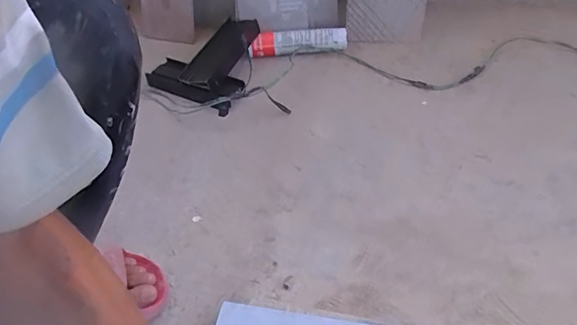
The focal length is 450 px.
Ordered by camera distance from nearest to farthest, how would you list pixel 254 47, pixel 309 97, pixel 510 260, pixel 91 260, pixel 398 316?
pixel 91 260
pixel 398 316
pixel 510 260
pixel 309 97
pixel 254 47

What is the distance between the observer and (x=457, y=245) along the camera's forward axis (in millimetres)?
625

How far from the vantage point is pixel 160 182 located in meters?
0.753

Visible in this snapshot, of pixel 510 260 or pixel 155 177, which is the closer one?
pixel 510 260

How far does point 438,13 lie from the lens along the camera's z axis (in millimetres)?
1173

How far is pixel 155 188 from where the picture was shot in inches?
29.21

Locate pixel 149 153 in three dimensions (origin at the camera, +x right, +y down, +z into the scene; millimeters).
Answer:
(-246, -15, 792)

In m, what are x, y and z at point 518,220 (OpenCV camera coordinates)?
(0.338, 0.085, 0.659)

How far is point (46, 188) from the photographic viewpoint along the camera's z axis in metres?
0.304

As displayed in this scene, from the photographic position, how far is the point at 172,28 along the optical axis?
1.088 metres

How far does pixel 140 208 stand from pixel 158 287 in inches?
6.31

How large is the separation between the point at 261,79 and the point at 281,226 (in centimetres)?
35.9

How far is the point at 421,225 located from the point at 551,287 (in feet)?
0.582

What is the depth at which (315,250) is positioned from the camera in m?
0.631

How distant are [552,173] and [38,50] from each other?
732 mm

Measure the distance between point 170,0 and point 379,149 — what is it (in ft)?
2.095

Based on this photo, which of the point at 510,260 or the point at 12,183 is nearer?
the point at 12,183

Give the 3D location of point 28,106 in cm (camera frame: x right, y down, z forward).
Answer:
(-16.8, -3.6, 28.9)

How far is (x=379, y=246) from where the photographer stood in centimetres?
62.3

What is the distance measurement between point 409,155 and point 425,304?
0.903 ft

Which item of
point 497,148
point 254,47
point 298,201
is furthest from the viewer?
point 254,47

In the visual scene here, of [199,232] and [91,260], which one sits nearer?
[91,260]

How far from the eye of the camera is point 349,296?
0.579 metres
